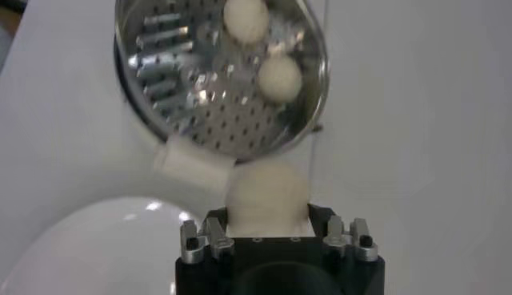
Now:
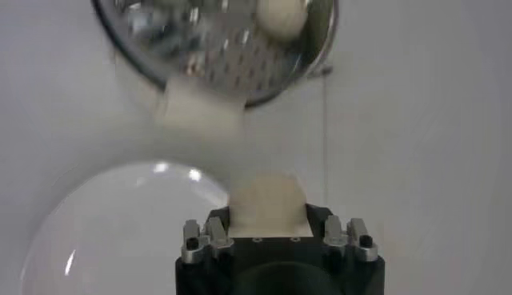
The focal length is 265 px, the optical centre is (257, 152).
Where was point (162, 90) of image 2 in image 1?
[164, 143]
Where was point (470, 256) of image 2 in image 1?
out of view
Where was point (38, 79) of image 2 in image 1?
[52, 113]
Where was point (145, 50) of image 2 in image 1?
[152, 106]
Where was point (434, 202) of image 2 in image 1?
[411, 262]
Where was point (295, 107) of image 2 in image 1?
[285, 158]
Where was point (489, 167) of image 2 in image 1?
[465, 231]
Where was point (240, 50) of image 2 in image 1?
[237, 111]
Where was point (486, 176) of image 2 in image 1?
[463, 241]
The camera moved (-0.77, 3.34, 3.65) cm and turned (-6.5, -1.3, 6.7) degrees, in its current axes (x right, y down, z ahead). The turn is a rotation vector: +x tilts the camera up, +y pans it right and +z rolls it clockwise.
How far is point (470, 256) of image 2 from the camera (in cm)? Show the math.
In image 1: out of view, so can't triangulate
Depth by eye ≈ 73.9 cm
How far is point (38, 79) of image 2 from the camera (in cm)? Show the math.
In image 1: (52, 113)
Lens distortion: small
Corrected for the turn = (52, 113) rotated by (6.5, 1.3, -6.7) degrees = (53, 107)
Shift in y = 107 - 79 = 28 px
Pixels from centre = 107 - 152 = -45 px
Depth = (focal length * move down - pixels from centre * move ahead) / shift = (265 * 3.34 - (-45) * 3.65) / 28 = (885.1 - (-164.25)) / 28 = 1049.35 / 28 = 37.5 cm
